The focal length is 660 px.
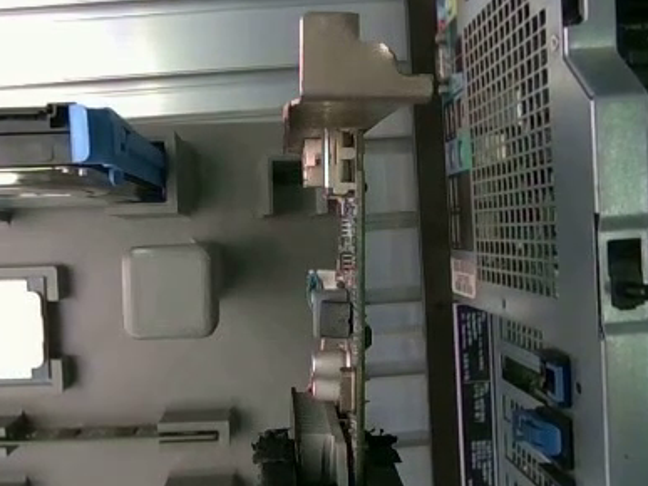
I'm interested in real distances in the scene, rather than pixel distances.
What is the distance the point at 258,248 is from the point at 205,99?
0.274ft

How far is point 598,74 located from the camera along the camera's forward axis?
0.635ft

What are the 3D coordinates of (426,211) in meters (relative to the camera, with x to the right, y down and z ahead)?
(0.051, -0.015, 0.337)

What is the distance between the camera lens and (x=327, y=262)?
347mm

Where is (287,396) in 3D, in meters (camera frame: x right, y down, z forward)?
(-0.020, 0.081, 0.346)

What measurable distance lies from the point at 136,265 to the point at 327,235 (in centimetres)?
15.7

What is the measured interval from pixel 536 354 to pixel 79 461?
241mm

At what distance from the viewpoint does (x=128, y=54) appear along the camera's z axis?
34.4 centimetres

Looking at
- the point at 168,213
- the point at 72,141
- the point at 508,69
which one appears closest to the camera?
the point at 72,141

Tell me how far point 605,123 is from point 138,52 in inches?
9.64

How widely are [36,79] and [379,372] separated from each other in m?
0.24

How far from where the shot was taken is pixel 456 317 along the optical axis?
0.34 metres

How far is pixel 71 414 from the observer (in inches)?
13.24

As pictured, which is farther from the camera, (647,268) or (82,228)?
(82,228)

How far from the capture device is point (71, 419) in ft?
1.10

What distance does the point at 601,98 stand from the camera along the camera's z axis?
0.19 m

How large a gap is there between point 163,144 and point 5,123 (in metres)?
0.12

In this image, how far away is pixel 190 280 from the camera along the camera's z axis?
7.98 inches

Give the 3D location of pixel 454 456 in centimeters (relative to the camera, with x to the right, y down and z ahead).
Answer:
(6.8, 11.2, 34.3)

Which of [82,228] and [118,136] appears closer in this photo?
[118,136]

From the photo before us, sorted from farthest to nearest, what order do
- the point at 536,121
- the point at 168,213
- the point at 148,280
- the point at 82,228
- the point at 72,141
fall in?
the point at 82,228, the point at 168,213, the point at 536,121, the point at 148,280, the point at 72,141

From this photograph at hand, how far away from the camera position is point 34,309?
320 mm
